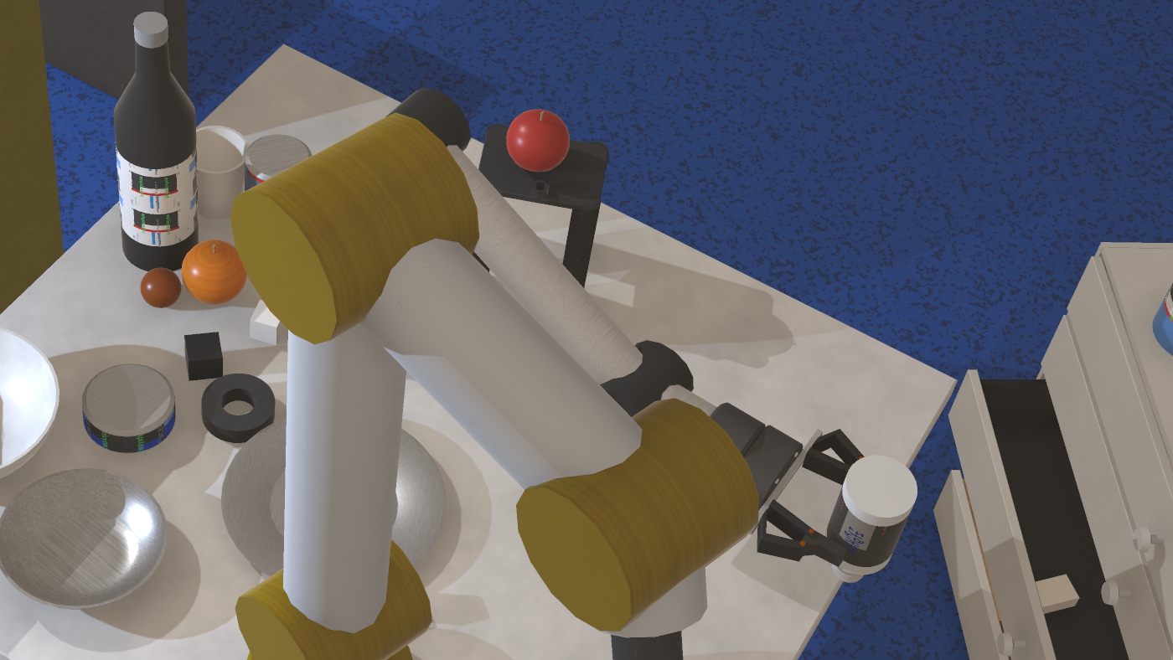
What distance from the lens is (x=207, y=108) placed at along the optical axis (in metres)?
3.128

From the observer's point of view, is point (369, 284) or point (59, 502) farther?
point (59, 502)

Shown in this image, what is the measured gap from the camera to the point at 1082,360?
2455 mm

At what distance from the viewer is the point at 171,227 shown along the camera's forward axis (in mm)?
2027

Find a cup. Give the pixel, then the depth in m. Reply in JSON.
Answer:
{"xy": [219, 169], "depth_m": 2.139}

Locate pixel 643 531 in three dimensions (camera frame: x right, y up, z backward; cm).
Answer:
(3.6, -12.7, -130.7)

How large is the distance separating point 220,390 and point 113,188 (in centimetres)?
111.9

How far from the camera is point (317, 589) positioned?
5.265 feet

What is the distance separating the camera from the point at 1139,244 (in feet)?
7.953

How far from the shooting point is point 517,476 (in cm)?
134.9

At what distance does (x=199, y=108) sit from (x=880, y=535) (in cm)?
167.5

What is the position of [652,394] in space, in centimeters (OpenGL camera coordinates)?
(5.8, -5.8, -184.1)

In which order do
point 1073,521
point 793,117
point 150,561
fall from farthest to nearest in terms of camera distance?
point 793,117, point 1073,521, point 150,561

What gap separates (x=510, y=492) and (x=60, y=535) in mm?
414

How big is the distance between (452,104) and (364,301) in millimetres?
567

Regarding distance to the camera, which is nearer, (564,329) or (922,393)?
(564,329)

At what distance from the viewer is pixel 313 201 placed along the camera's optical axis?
50.58 inches

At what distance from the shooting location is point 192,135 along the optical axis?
6.437 feet
